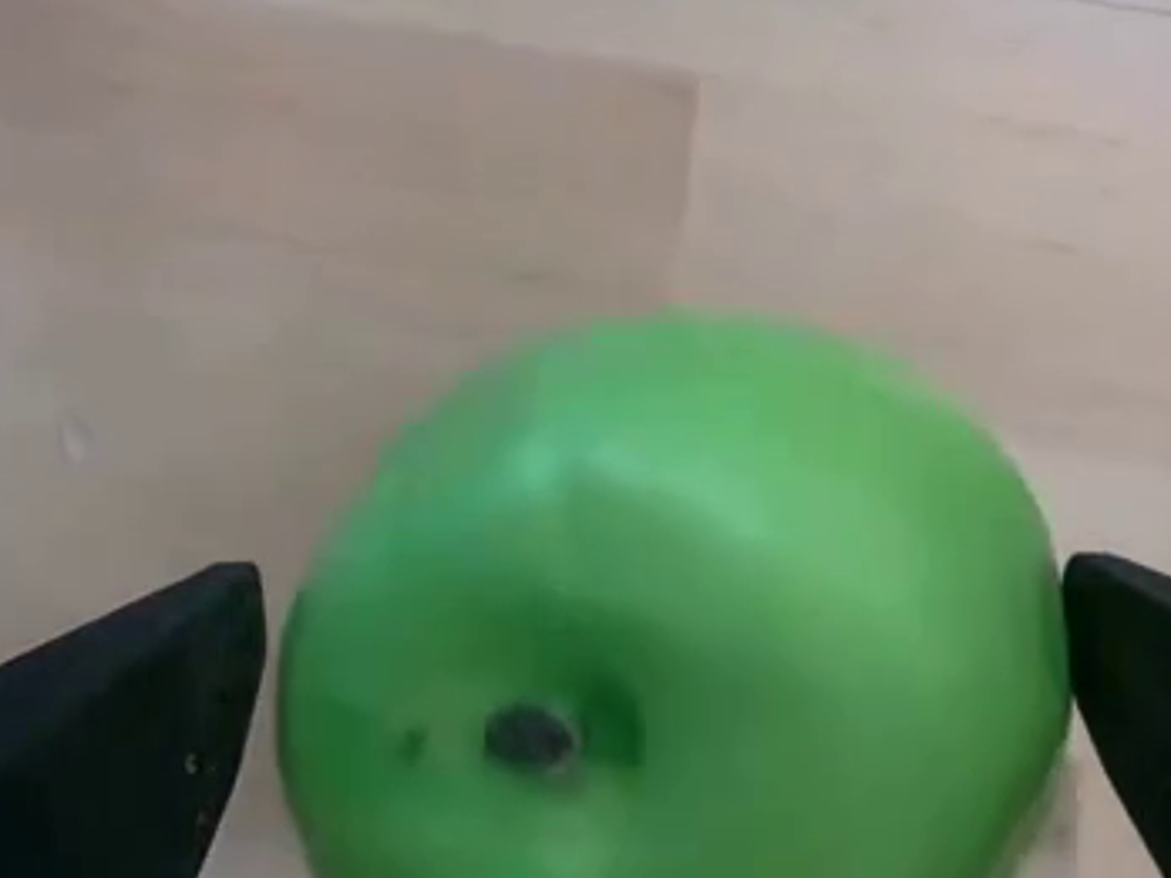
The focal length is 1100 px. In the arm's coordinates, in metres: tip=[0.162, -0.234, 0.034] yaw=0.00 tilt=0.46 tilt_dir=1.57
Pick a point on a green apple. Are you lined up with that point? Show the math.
Green apple: at (678, 687)
Where the gripper would land: (692, 614)
Offset right in the picture ≈ -0.003 m
Offset up in the picture ≈ -0.004 m
Picture right, in the arm's axes = (cos(yaw), sin(yaw)) = (cos(0.00), sin(0.00)) = (1.000, 0.000)
Picture up, in the arm's axes = (-sin(yaw), cos(yaw)) = (0.000, 1.000)
Move = offset right × picture right + offset up × picture up = -0.003 × (1.000, 0.000) + (-0.004) × (0.000, 1.000) = (-0.003, -0.004) m
New position = tip + move = (0.162, -0.234) + (-0.003, -0.004) = (0.159, -0.238) m
Length of the move = √((-0.003)² + (-0.004)²) = 0.005 m
Lined up (within 0.02 m)? 0.005 < 0.02, so yes
